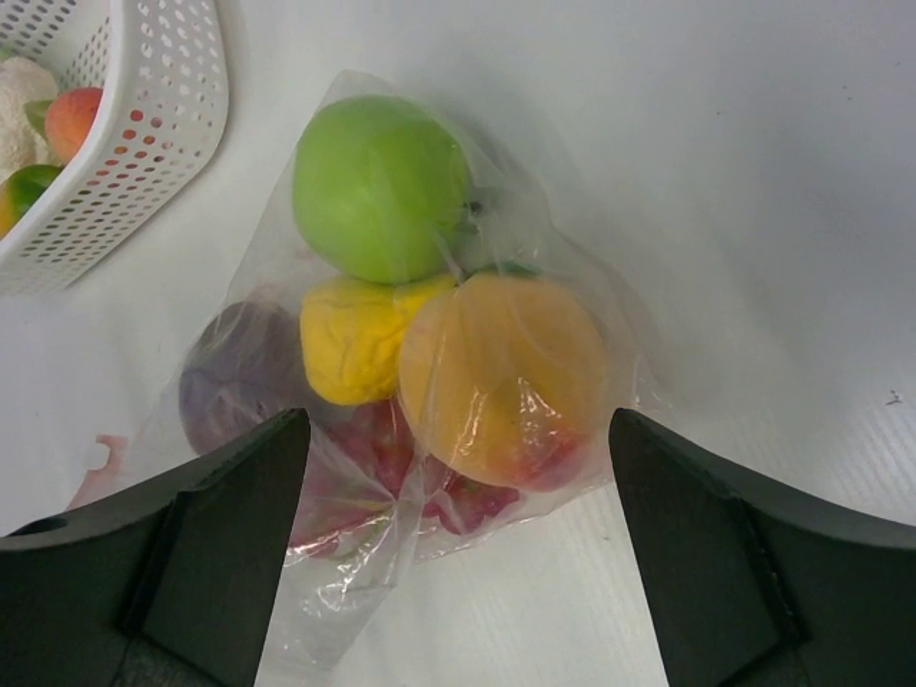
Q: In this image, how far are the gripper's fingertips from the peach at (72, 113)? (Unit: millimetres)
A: ~368 millimetres
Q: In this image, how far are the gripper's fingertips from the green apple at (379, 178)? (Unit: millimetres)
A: ~109 millimetres
